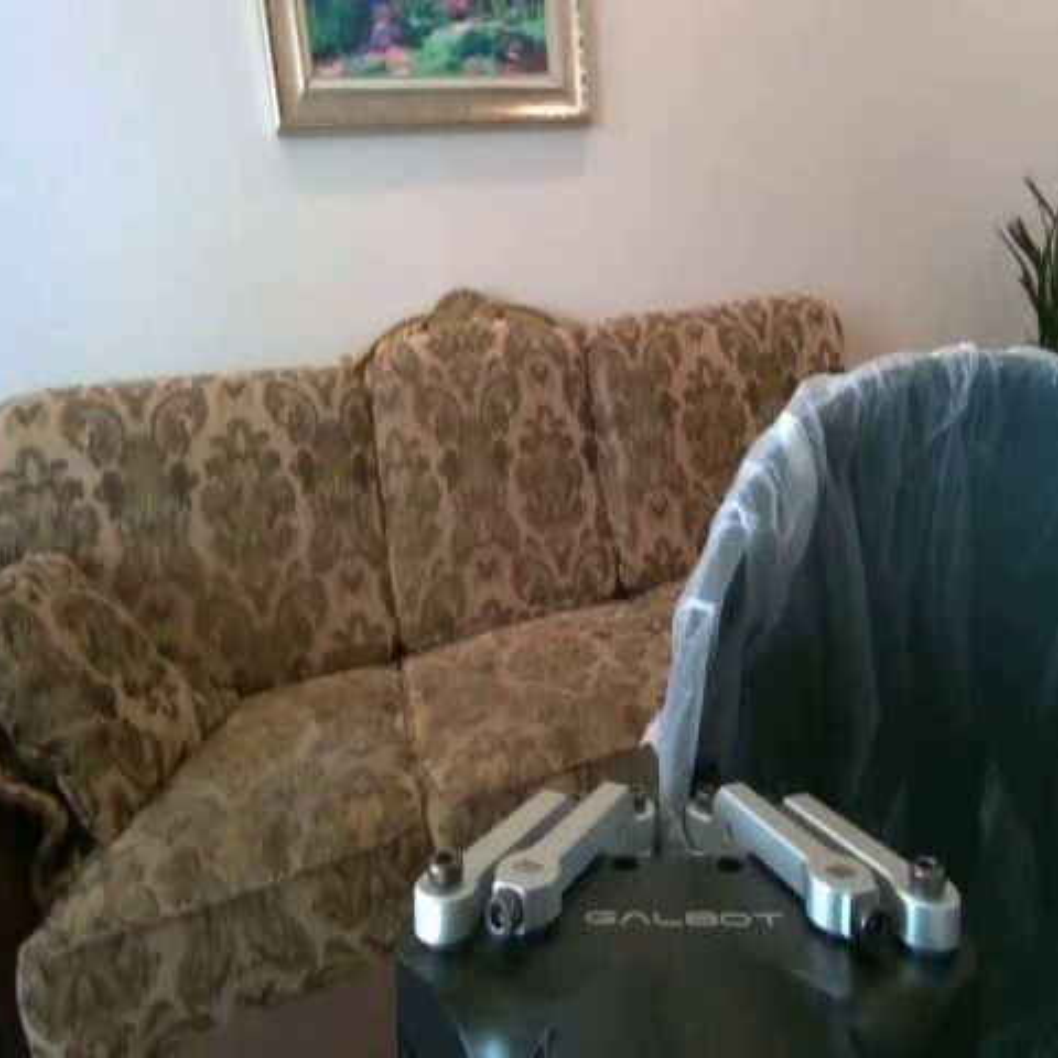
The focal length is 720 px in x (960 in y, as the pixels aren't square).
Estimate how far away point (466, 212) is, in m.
1.880
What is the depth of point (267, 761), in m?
1.177
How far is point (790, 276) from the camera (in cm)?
223.1
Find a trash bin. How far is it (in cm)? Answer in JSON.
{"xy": [999, 611], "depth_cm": 27.2}
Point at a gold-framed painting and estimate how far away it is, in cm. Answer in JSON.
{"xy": [358, 65], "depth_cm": 174.4}
